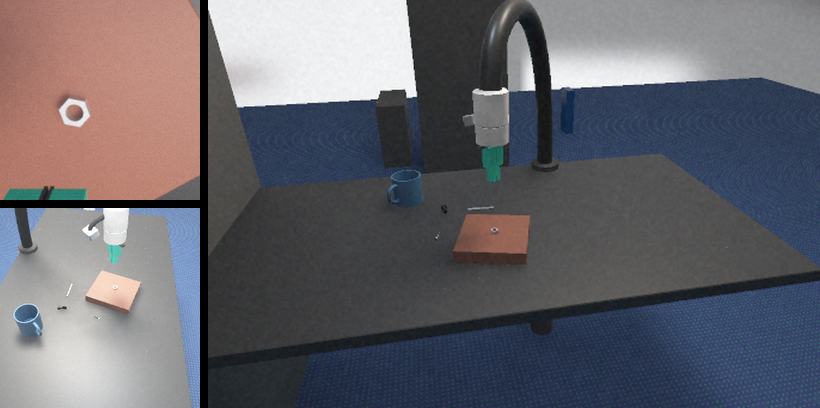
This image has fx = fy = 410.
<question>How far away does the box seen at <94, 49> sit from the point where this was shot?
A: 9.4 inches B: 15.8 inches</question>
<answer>A: 9.4 inches</answer>
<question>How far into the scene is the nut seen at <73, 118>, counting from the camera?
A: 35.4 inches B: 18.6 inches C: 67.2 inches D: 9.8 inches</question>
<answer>D: 9.8 inches</answer>
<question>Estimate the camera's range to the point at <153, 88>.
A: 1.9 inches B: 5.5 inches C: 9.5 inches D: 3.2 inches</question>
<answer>C: 9.5 inches</answer>
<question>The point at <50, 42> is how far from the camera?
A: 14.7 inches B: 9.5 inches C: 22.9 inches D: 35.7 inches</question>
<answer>B: 9.5 inches</answer>
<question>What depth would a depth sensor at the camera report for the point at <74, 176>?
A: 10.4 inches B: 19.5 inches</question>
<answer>A: 10.4 inches</answer>
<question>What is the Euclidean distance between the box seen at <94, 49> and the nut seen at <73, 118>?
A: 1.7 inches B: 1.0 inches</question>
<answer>A: 1.7 inches</answer>
